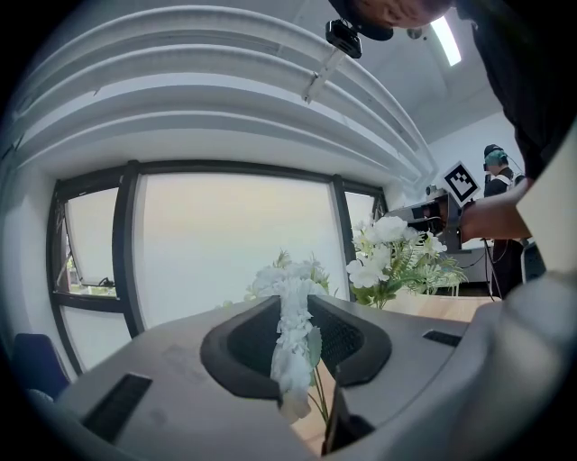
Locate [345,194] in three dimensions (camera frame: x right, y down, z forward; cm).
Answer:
(62.6, -40.7, 142.6)

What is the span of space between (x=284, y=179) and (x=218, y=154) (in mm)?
536

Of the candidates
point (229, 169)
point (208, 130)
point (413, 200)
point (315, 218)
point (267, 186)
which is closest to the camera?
point (208, 130)

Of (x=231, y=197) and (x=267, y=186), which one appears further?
(x=267, y=186)

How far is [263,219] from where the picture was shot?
0.958 meters

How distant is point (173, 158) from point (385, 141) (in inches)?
67.97

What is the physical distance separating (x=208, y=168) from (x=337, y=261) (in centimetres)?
126.9

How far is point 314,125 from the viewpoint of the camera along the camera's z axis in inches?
33.11

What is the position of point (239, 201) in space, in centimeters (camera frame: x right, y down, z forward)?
(-34.7, -20.3, 89.9)

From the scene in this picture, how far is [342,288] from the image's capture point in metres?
1.175

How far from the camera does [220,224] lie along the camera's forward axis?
82.3 centimetres

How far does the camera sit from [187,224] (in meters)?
0.732

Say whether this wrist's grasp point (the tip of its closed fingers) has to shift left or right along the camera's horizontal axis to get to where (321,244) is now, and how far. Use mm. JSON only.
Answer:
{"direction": "right", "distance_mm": 265}

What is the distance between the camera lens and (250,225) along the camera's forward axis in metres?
0.909

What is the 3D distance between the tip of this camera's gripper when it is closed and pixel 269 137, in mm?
821

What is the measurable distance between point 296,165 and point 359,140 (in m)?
0.644

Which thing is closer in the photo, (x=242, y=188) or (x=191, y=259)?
(x=191, y=259)

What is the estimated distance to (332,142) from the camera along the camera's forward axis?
0.929 metres

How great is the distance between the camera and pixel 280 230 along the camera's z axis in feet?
3.290

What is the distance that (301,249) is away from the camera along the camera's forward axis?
1.055 m

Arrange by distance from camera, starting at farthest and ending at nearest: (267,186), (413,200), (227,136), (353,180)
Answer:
(413,200) → (353,180) → (267,186) → (227,136)

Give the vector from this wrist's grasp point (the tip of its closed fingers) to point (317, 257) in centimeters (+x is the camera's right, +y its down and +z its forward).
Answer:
(22.7, 17.6, 99.5)

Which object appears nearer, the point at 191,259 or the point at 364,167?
the point at 191,259

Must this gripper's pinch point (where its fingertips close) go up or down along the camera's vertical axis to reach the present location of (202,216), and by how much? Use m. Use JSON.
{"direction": "up", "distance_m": 0.142}

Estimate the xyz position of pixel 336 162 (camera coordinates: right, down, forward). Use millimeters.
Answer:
(386, -558, 1014)

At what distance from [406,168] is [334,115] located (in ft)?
4.953

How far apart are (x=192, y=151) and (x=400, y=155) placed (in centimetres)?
202.5
